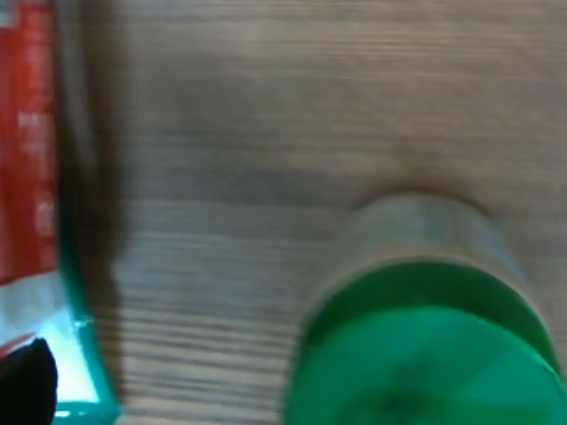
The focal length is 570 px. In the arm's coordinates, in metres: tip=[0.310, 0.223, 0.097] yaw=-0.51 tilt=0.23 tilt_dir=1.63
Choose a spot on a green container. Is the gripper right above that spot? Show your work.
Green container: at (426, 396)
Going straight down, the gripper lands at: (345, 289)
Gap right in the picture ≈ 0.018 m
Gap up in the picture ≈ -0.018 m
Picture right, in the arm's axes = (cos(yaw), sin(yaw)) = (cos(-0.51), sin(-0.51)) = (0.873, -0.488)
Picture up, in the arm's axes = (-sin(yaw), cos(yaw)) = (0.488, 0.873)
Move = gap right × picture right + gap up × picture up = 0.018 × (0.873, -0.488) + (-0.018) × (0.488, 0.873) = (0.007, -0.024) m
Target = tip + move = (0.310, 0.223) + (0.007, -0.024) = (0.317, 0.199) m
Length of the move = √(0.007² + (-0.024)²) = 0.025 m
Lined up (within 0.02 m)? 0.025 ≥ 0.02, so no
